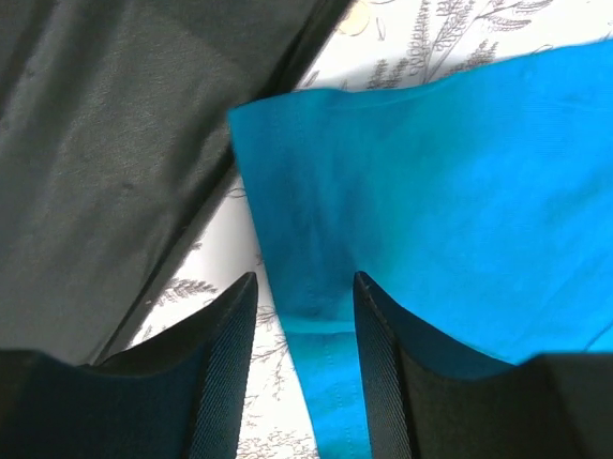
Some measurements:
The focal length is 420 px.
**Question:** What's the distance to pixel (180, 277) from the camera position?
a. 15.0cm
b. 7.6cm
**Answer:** a.

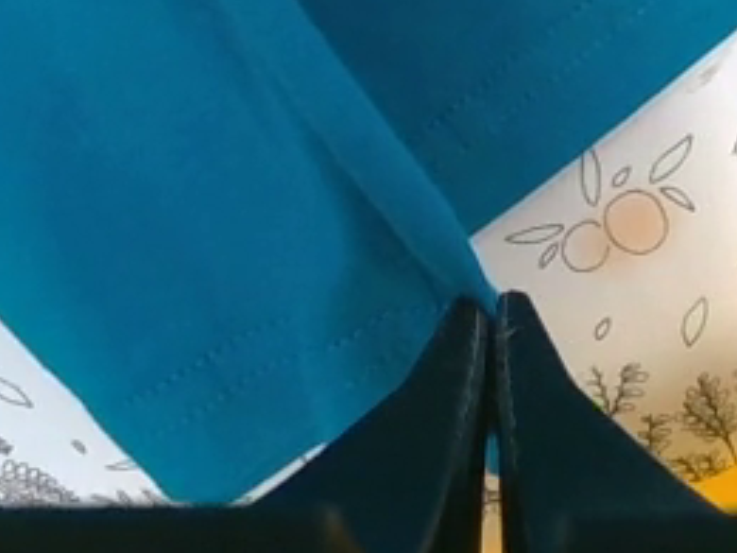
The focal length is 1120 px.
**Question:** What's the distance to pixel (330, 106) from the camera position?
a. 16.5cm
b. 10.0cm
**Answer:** a.

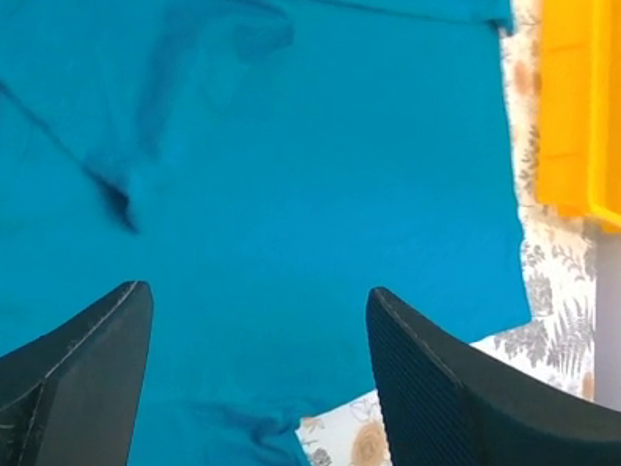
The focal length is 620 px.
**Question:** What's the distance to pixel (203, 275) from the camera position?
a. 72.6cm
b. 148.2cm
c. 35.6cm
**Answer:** c.

